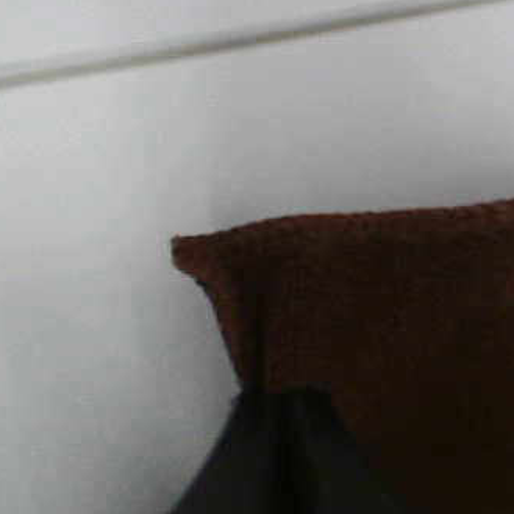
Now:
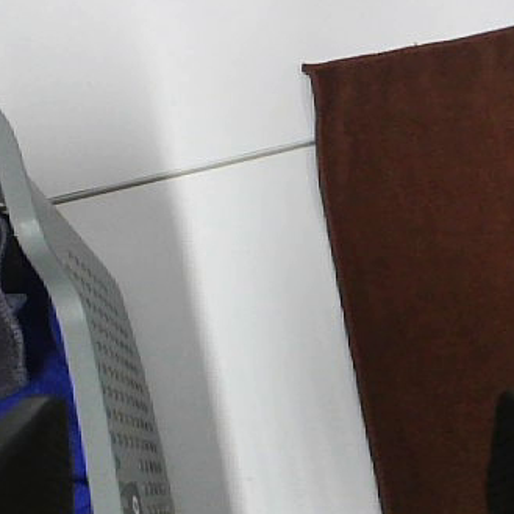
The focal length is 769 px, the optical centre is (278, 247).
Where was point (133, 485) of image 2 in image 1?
out of view
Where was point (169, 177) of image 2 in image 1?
out of view
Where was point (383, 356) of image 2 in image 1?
out of view
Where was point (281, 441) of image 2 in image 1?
out of view
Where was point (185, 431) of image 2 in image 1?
out of view
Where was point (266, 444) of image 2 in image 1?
out of view
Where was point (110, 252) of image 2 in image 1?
out of view
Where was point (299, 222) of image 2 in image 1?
[113, 270]
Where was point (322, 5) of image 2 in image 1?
out of view
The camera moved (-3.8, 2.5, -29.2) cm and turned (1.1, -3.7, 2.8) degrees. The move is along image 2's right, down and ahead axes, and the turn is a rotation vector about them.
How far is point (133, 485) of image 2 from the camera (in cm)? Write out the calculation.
Match in image 1: out of view, so can't triangulate
Estimated depth ≈ 30.7 cm
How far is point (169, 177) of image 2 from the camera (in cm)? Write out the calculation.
Match in image 1: out of view, so can't triangulate
Estimated depth ≈ 48.4 cm
